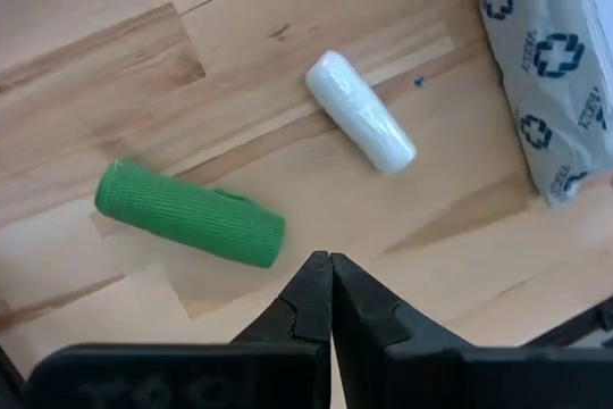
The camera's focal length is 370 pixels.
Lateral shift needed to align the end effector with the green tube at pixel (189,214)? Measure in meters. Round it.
0.07m left
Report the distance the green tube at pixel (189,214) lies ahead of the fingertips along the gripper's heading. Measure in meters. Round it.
about 0.09m
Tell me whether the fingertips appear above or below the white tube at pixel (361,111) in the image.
below
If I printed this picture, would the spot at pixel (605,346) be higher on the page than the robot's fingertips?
no
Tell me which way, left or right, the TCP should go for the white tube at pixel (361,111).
right
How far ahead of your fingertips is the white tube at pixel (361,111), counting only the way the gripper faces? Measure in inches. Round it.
about 5in
